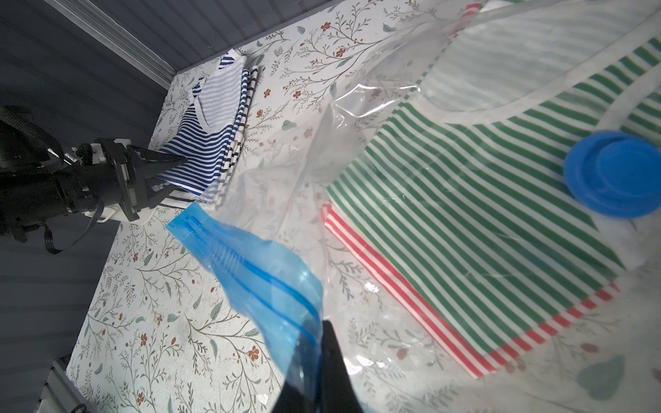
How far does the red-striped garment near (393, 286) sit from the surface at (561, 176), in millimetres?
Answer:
Best guess: 143 millimetres.
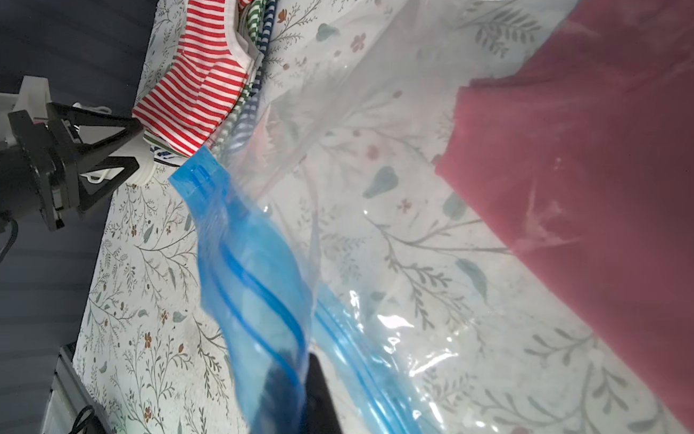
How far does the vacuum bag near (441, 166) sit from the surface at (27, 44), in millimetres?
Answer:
Best guess: 692 millimetres.
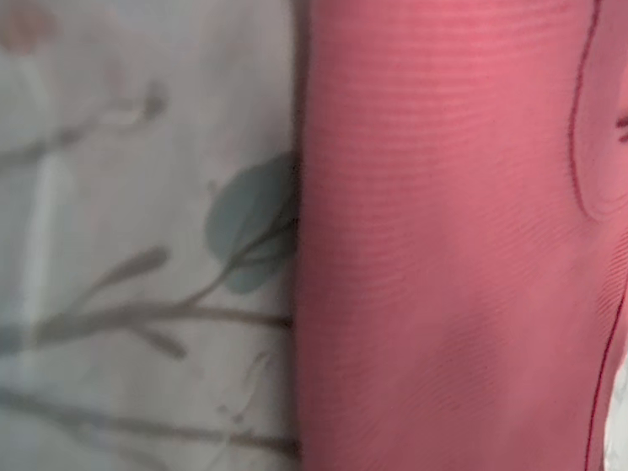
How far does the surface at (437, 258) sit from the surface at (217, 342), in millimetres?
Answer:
Best guess: 33 millimetres.
